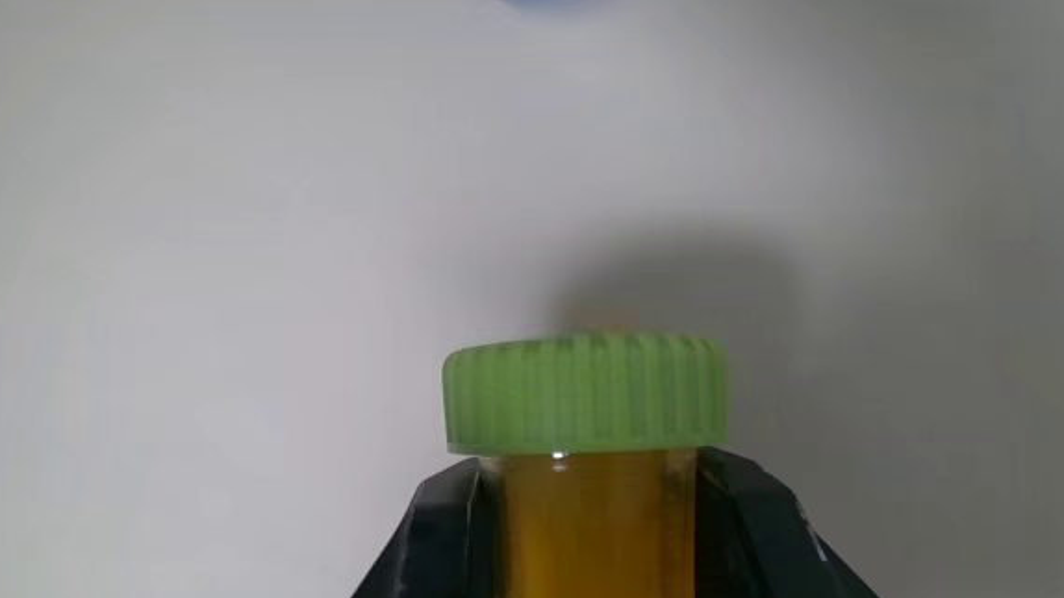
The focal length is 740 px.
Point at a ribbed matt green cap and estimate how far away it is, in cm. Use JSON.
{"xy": [597, 393], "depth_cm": 7.6}
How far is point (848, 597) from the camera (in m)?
0.065
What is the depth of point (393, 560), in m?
0.072
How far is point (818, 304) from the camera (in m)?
0.116
